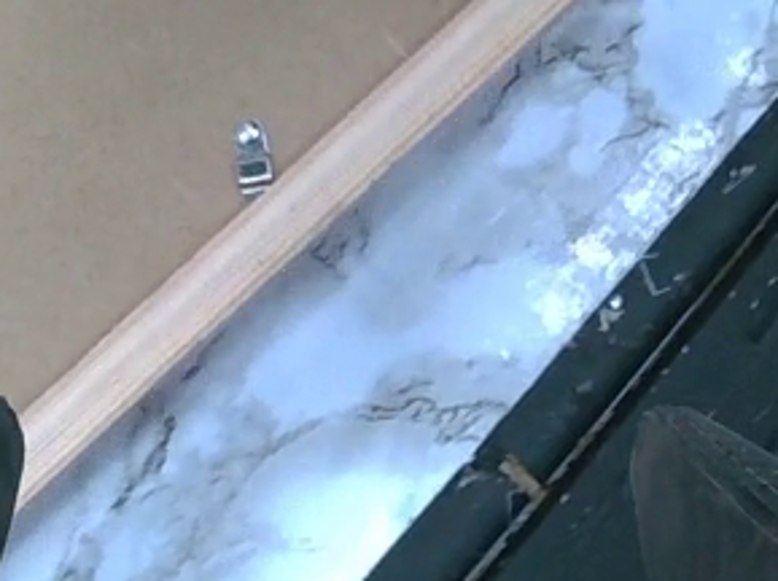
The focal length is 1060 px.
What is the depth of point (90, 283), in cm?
27.9
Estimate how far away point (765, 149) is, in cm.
31.7
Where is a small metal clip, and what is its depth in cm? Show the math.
Location: (251, 141)
Endpoints: (252, 121), (257, 194)
Size in the image = √((257 - 252)² + (194 - 121)²) = 73 px
Actual size ≈ 1.9 cm
Depth = focal length · actual size / size in the image = 1060 · 1.9 / 73 = 27.6 cm
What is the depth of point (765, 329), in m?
0.316
